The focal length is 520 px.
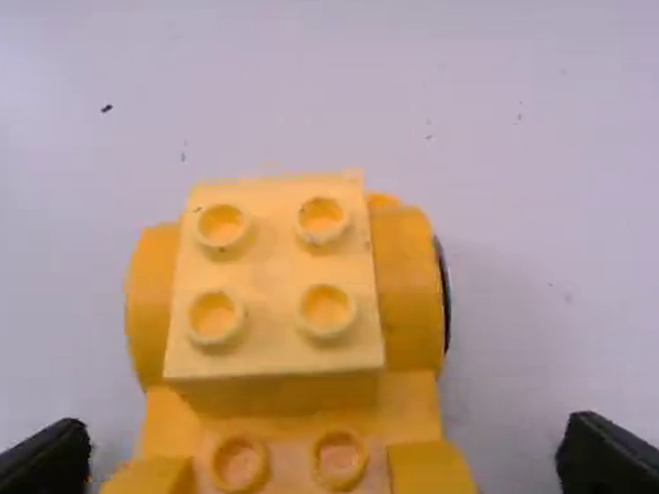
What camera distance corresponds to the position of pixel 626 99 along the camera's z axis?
15.1 cm

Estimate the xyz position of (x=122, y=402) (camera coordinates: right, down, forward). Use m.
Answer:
(-0.044, 0.033, 0.109)

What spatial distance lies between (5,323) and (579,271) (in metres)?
0.14

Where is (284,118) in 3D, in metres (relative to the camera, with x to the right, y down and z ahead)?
(-0.013, -0.038, 0.155)

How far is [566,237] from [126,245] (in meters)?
0.11

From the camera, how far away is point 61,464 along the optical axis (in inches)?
3.34

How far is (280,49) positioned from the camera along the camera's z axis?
174mm

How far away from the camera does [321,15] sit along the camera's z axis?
7.19 inches

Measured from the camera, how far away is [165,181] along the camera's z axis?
14.3 centimetres

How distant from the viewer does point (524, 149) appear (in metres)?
0.14

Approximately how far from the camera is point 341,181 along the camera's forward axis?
3.41 inches

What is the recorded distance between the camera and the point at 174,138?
0.15 m

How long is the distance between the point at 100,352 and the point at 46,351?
0.01m

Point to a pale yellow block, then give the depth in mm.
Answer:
(276, 279), 77 mm

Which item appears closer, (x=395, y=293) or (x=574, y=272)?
(x=395, y=293)

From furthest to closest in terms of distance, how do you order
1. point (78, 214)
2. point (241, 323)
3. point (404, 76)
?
point (404, 76) → point (78, 214) → point (241, 323)

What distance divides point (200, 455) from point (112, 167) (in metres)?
0.10

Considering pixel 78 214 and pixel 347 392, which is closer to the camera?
pixel 347 392
